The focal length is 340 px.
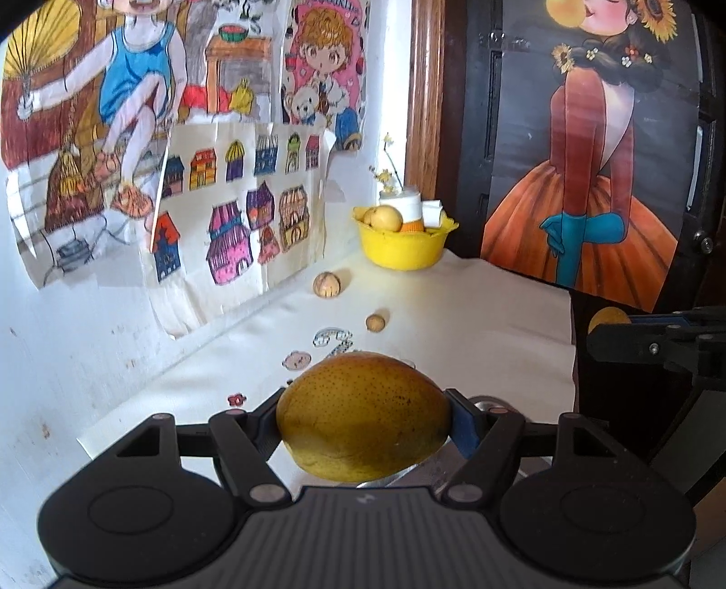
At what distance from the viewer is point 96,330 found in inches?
11.29

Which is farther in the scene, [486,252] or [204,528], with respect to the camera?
[486,252]

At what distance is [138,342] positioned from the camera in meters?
0.343

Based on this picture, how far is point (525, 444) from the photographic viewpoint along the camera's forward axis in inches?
3.44

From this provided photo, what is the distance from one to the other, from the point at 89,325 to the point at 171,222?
0.507 feet

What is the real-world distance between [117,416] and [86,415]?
1.73 inches

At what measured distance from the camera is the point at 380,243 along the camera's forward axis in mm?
627

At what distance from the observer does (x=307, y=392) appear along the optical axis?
0.110 m

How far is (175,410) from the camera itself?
333mm

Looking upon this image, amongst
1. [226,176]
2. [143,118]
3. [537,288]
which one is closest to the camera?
[143,118]

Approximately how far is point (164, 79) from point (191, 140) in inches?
3.37

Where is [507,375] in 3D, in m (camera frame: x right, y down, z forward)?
(0.189, 0.080, 0.420)

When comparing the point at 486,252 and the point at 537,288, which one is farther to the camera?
the point at 486,252

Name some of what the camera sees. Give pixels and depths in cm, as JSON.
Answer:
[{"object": "white cloth", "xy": [476, 317], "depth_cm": 54.1}, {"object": "walnut-like fruit", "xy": [326, 285], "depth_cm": 56.0}, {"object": "yellow fruit", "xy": [385, 217], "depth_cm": 58.3}, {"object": "yellow bowl", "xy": [401, 251], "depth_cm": 62.4}, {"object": "large yellow-brown speckled fruit", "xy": [363, 417], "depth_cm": 10.3}, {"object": "small round tan fruit", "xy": [375, 323], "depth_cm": 48.9}]

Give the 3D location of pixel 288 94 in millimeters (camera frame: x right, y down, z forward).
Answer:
(-120, -341, 430)

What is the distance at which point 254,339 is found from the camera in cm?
46.3

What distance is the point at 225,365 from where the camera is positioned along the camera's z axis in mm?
411

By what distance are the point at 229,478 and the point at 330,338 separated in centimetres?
41.1
